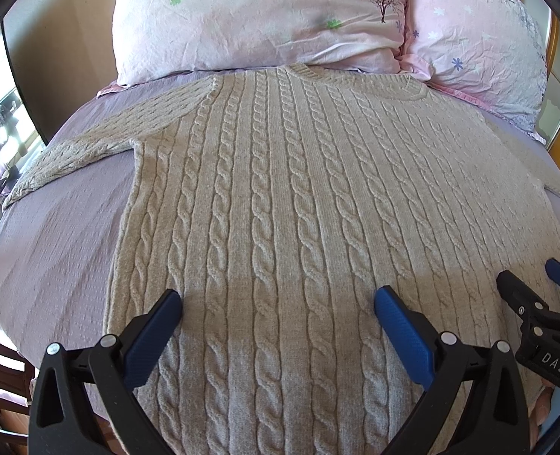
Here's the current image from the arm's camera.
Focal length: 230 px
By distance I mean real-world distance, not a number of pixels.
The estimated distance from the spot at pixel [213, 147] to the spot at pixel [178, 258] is 9.7 centimeters.
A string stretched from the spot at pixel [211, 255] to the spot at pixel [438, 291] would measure 13.0 centimeters.
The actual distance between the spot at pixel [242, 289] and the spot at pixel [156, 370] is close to 6.2 centimeters.
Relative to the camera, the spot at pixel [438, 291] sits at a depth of 10.7 centimeters.
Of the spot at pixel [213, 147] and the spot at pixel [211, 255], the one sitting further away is the spot at pixel [213, 147].
